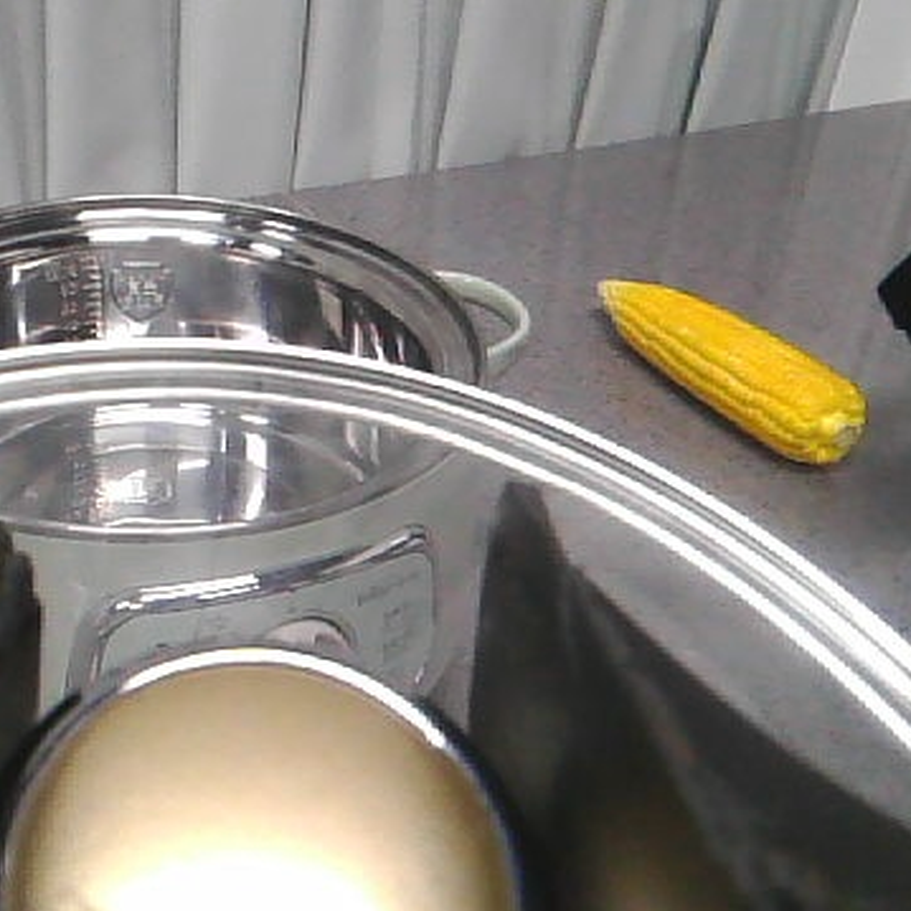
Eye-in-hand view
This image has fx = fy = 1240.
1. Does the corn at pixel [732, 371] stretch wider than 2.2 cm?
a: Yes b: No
a: Yes
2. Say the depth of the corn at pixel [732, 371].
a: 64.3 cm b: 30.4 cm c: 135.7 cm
a: 64.3 cm
